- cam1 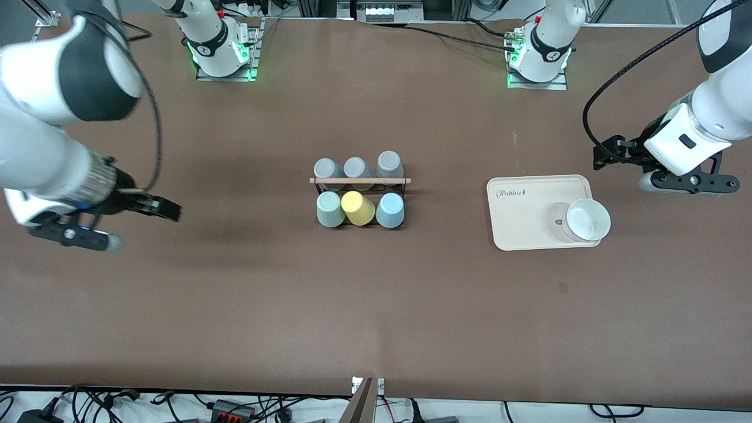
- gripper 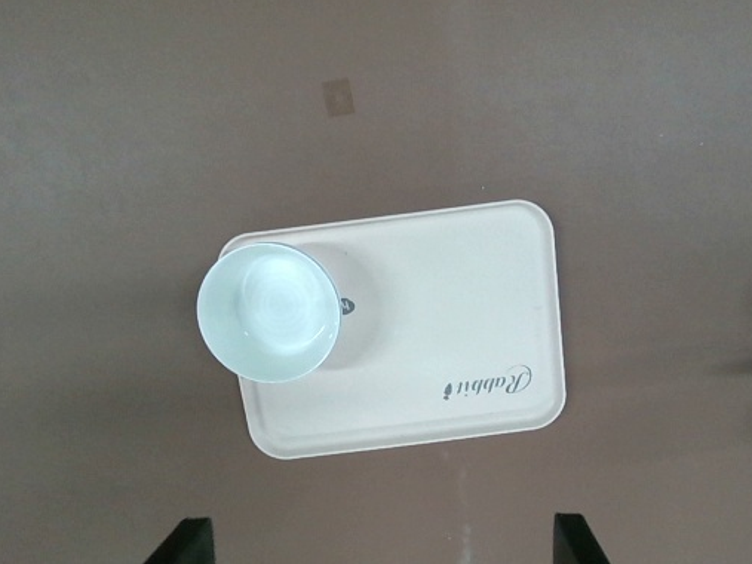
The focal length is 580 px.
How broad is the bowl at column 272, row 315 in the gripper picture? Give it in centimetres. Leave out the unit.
11.7
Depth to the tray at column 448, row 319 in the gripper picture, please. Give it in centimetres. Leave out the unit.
54.1
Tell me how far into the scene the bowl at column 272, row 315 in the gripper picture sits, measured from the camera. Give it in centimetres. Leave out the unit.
52.0
